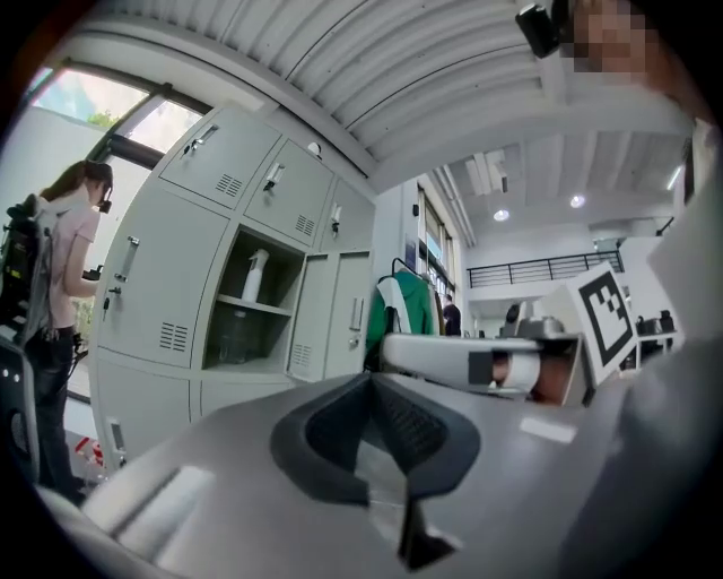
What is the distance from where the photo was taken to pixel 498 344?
0.237 ft

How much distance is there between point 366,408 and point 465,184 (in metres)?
5.31

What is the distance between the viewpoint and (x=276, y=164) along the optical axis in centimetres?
50.8

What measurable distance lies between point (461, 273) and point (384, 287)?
4408mm

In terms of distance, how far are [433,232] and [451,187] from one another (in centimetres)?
133.0

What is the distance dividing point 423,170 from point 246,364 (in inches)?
75.05

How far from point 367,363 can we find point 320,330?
74.1 centimetres

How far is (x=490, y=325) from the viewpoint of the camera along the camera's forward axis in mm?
4537

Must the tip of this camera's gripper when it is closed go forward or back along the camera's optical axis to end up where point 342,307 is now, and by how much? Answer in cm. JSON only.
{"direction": "forward", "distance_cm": 38.2}

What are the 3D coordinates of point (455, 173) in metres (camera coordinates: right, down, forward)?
(2.301, -2.885, 3.449)

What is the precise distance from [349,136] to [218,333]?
1.84 m

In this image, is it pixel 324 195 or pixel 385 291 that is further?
pixel 385 291

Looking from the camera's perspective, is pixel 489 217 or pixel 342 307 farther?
pixel 489 217

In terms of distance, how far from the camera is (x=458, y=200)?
13.113ft

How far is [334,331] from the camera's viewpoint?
0.48 meters

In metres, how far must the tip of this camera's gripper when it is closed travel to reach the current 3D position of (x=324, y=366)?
0.40

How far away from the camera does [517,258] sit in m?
4.26

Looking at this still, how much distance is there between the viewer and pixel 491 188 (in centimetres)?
354.6

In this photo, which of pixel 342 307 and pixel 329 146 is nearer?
pixel 342 307

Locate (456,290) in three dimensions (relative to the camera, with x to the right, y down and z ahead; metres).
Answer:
(2.717, 0.014, 4.577)

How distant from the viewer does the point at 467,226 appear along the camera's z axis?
4808mm

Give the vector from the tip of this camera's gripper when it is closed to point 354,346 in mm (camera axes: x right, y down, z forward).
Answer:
(-32, 99, 332)

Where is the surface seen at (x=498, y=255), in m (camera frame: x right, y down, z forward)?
(4.451, -1.137, 4.682)

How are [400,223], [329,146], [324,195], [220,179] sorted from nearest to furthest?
[220,179] < [324,195] < [329,146] < [400,223]

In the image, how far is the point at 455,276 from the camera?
4.71 metres

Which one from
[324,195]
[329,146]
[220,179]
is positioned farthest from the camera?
[329,146]

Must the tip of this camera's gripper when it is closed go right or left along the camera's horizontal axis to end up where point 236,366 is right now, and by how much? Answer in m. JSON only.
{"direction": "left", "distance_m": 0.401}
